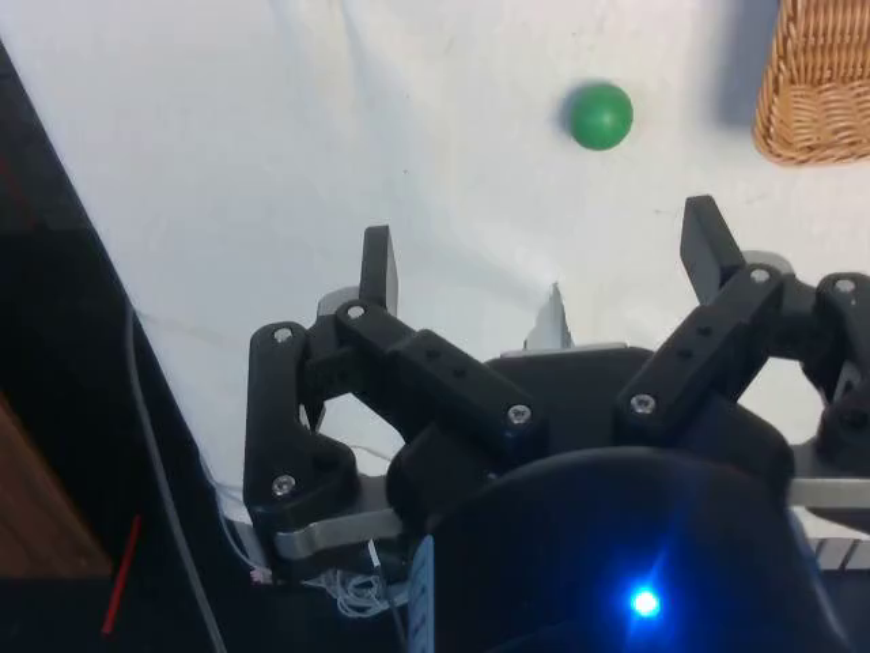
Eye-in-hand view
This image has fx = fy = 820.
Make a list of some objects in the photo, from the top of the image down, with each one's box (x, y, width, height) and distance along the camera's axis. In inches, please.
1. brown wicker basket: [753, 0, 117, 165], 21.7 in
2. green ball: [570, 83, 63, 68], 21.6 in

